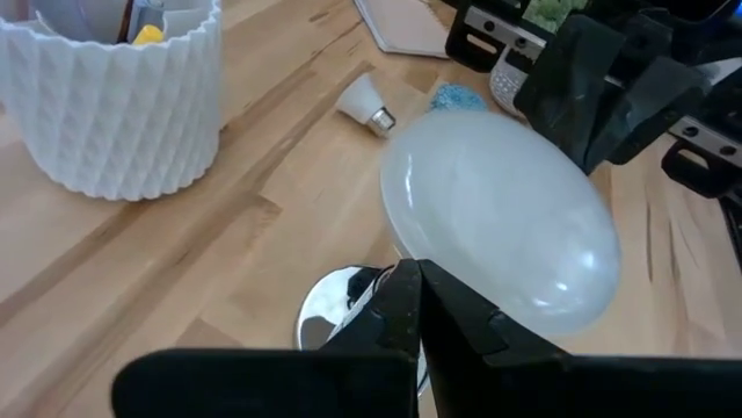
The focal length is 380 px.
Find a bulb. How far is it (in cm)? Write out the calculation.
Pixel: (359, 102)
Edge pixels: (348, 86), (389, 128)
Apparent size = √((389 - 348)² + (128 - 86)²) = 59 px
Actual size ≈ 5.6 cm
Depth = focal length × actual size / apparent size = 380 × 5.6 / 59 = 36.1 cm
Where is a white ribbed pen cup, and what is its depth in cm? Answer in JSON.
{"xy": [111, 105], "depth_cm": 18.8}
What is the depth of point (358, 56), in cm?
44.8
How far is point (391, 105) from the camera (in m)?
0.414
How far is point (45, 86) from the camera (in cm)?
17.4
